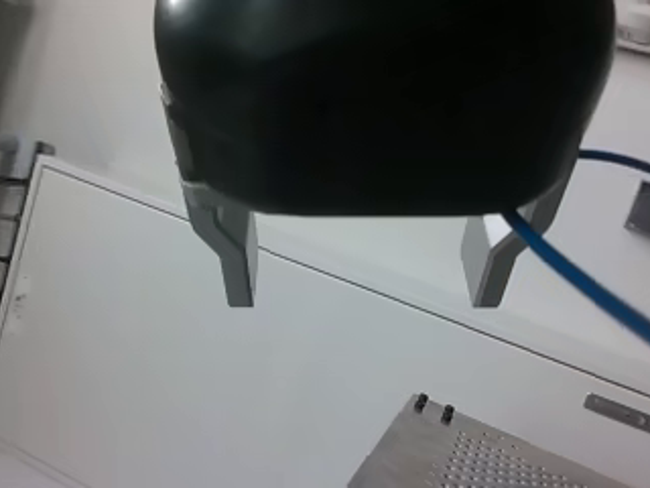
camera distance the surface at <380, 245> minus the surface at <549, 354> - 0.34 meters
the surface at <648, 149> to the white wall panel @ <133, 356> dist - 1.17 meters
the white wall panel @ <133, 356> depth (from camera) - 1.34 meters
